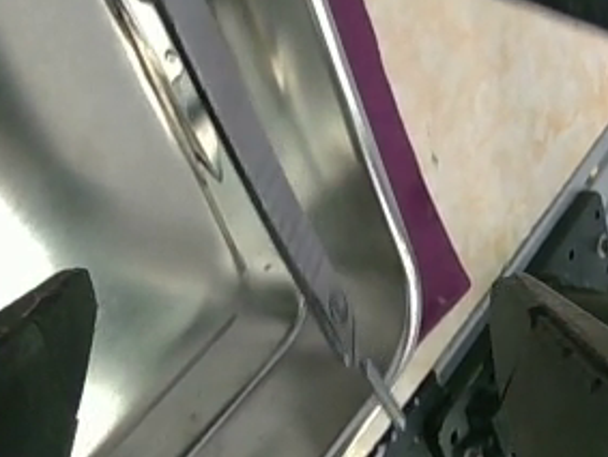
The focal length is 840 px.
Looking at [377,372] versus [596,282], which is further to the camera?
[596,282]

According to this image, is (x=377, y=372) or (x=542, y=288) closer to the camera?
(x=542, y=288)

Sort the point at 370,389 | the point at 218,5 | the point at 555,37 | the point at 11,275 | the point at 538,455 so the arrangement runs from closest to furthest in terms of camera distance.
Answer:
the point at 538,455 < the point at 11,275 < the point at 218,5 < the point at 370,389 < the point at 555,37

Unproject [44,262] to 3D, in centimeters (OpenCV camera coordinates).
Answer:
(-7.1, 0.9, 22.7)

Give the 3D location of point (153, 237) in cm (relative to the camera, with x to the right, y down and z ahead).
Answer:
(-4.6, 0.2, 25.5)

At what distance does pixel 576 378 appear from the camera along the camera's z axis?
0.11 m

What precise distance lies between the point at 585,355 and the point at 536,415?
0.02m

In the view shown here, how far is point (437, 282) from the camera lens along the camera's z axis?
363 millimetres

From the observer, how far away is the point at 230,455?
268 millimetres

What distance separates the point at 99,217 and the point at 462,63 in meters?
0.21

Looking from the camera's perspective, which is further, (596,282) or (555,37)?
(596,282)

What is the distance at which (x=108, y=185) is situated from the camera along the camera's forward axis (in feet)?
0.79

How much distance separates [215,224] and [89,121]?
6.0cm

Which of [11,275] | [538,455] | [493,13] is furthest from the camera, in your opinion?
[493,13]

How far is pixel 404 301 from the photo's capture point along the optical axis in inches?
11.29

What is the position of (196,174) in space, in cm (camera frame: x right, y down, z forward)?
(-3.4, -1.7, 26.6)

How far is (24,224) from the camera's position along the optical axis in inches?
8.71

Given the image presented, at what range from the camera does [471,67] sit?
39.2 centimetres

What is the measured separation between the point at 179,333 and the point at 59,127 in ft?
0.26

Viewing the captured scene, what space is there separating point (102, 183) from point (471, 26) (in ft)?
0.71

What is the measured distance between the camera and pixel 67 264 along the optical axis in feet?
0.77

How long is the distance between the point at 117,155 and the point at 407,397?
0.20 m

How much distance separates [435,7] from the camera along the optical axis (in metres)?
0.36
